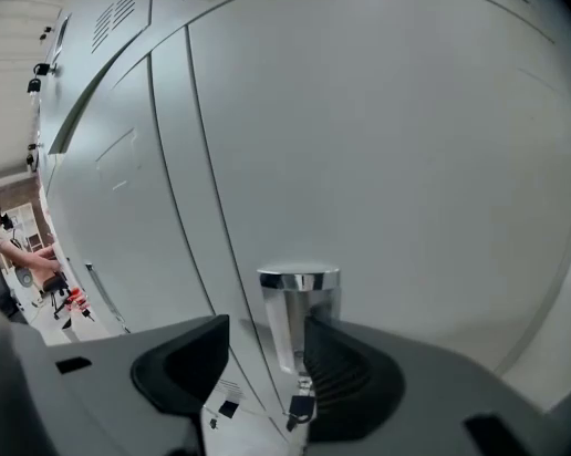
### Calculate the distance from pixel (x=193, y=89) to pixel (x=133, y=234). I need it in centimeters. Digits only.
11.5

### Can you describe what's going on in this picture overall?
A gripper is close to a row of pale grey metal cabinets, seen through a wide, tilted lens. A shiny handle sits near the middle, and a cluttered room with some red items shows at the far left.

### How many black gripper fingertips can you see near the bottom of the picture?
There are two black gripper fingertips.

### Pixel (x=165, y=183) — depth (centimeters)? Digits only.
8.3

### Work out how far pixel (x=224, y=239) is from the camera's viewpoint. I need it in centimeters. Digits only.
8.9

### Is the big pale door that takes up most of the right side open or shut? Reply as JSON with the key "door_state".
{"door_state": "shut"}

### Would you say the locker door at (x=382, y=158) is behind pixel (x=133, y=234), depth-wise, from the camera's view? Reply YES or NO.
NO.

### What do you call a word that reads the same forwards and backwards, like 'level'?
A word like that is called a palindrome.

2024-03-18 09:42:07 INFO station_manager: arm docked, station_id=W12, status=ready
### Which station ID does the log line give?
Station W12

